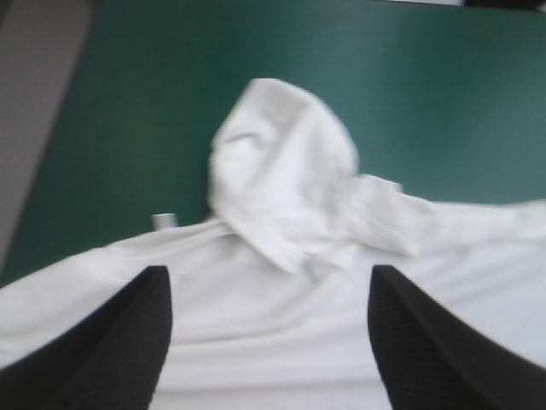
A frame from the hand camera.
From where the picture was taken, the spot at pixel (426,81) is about 46 cm away.
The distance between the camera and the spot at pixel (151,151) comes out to 43 cm.
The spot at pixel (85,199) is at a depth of 41 cm.
